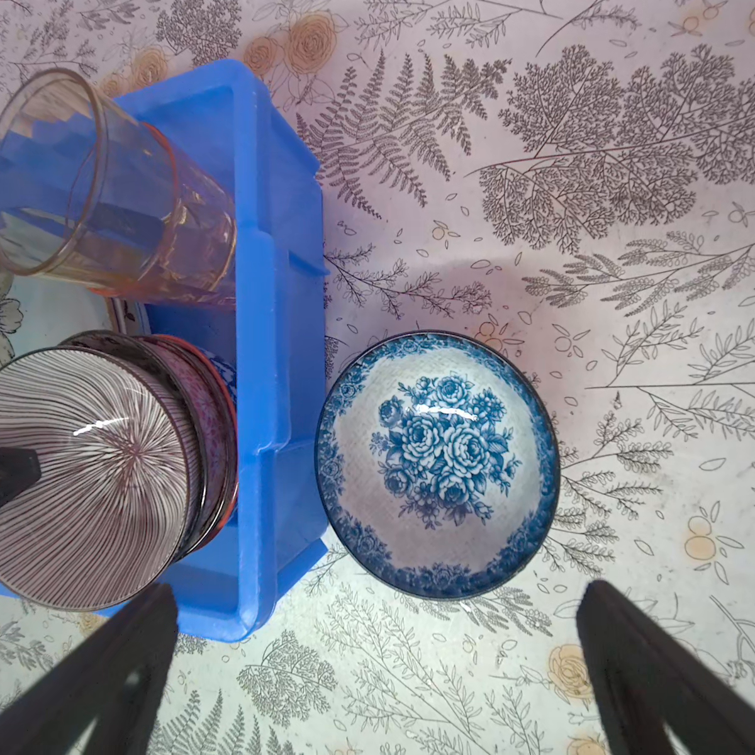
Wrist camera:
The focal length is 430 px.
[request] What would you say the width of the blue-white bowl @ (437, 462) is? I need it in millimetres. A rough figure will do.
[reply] Maybe 116 millimetres.
